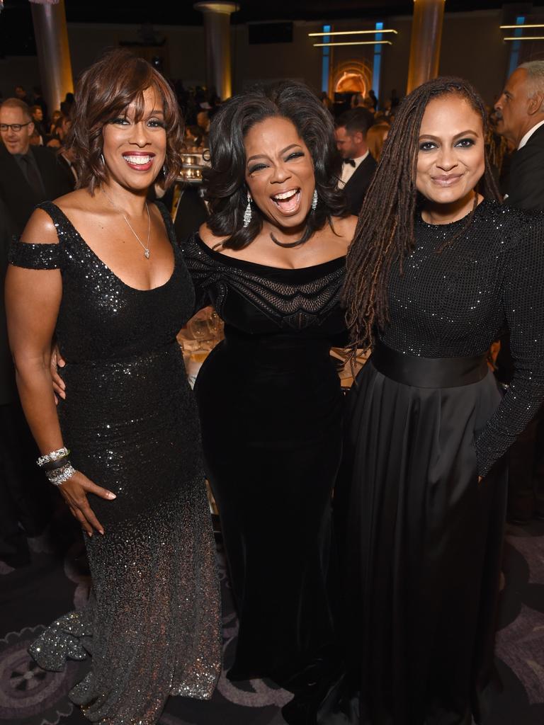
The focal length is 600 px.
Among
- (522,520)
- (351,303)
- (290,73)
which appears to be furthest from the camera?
(290,73)

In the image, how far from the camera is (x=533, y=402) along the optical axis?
142 centimetres

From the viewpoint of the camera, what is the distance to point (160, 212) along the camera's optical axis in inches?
68.1

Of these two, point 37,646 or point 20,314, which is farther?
point 37,646

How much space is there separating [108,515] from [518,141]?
2939 mm

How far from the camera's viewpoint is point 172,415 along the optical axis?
1.67 meters

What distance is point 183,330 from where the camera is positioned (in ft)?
8.68

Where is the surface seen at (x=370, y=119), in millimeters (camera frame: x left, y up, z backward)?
(-827, 2036, -5047)

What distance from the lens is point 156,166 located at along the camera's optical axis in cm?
148

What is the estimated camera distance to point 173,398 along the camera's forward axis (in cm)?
166

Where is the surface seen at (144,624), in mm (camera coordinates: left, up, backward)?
(386, -790, -1821)

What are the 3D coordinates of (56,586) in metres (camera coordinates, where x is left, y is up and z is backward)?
(0.92, -0.95, -2.56)

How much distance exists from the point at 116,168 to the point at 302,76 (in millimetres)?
20915

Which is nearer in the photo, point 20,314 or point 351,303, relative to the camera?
point 20,314

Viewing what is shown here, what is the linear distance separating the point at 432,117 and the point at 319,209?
61 cm

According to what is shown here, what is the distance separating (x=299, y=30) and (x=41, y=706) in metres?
21.2

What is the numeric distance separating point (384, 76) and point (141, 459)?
20.6m

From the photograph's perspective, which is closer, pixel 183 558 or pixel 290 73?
pixel 183 558

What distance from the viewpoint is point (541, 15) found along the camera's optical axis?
51.1ft

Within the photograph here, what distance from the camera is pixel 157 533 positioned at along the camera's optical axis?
69.1 inches

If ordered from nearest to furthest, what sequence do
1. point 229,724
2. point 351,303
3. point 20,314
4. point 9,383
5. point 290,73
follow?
1. point 20,314
2. point 351,303
3. point 229,724
4. point 9,383
5. point 290,73

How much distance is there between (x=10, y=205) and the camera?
3689mm

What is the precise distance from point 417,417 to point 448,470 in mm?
155
